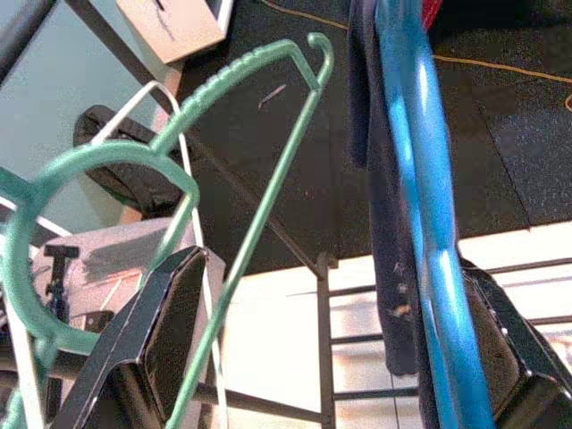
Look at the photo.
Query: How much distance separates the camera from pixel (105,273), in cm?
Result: 82.1 cm
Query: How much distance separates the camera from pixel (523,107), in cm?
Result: 93.9 cm
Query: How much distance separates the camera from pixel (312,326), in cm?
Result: 89.2 cm
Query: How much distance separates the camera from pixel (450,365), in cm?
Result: 7.2 cm
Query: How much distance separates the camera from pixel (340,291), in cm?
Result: 90.0 cm
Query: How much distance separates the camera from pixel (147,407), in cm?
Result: 7.2 cm
